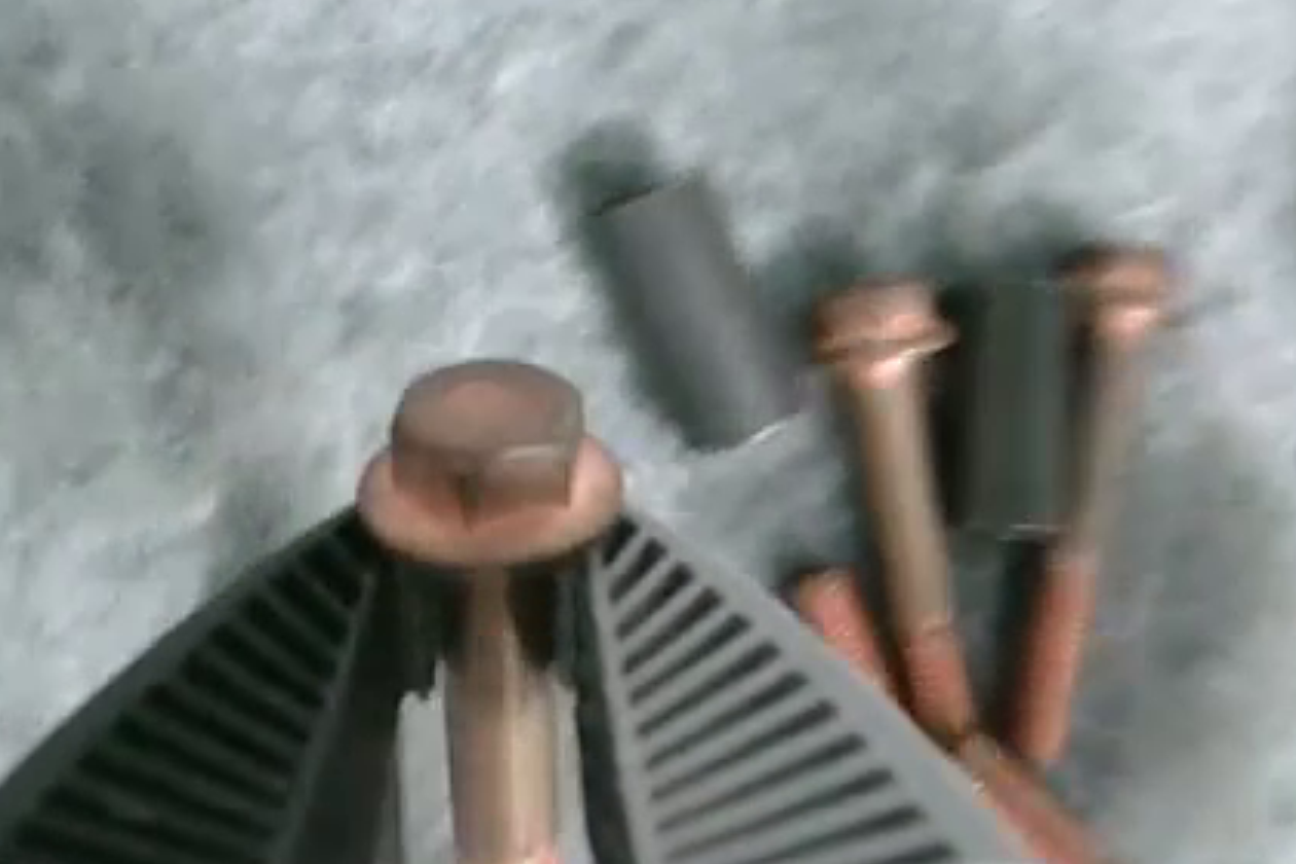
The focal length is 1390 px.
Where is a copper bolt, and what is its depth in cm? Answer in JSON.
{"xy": [877, 328], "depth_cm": 18.1}
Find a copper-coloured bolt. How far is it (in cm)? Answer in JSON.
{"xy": [1124, 282], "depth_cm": 19.4}
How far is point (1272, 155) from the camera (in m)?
0.221
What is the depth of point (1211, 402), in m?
0.212
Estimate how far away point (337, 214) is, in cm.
17.3
